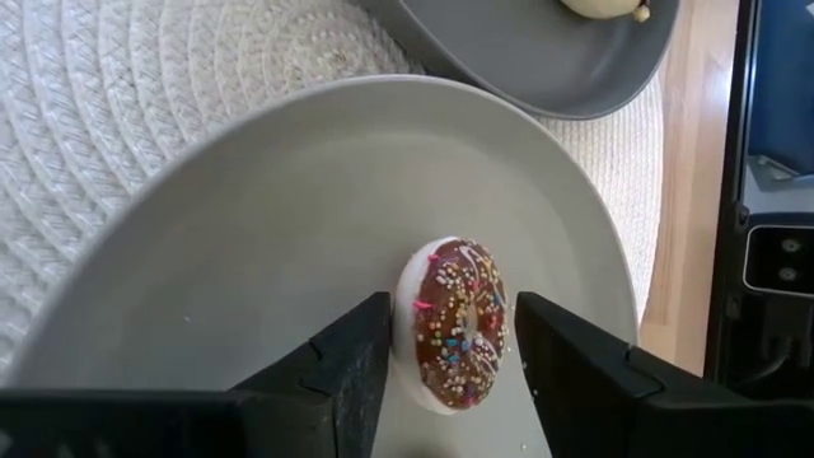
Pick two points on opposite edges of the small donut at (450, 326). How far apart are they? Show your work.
Physical span ≈ 4.6 cm
Edges: (450, 237), (450, 414)
Span in pixels = 414 - 237 = 177 px
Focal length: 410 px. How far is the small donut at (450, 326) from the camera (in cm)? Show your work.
Distance from the camera = focal length · physical span / span in pixels = 410 · 4.6 / 177 = 10.7 cm
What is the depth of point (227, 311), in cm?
9.8
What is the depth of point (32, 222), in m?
0.081
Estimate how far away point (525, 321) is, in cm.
9.0
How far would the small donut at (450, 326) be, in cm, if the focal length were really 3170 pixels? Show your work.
Distance from the camera = focal length · physical span / span in pixels = 3170 · 4.6 / 177 = 82.4 cm
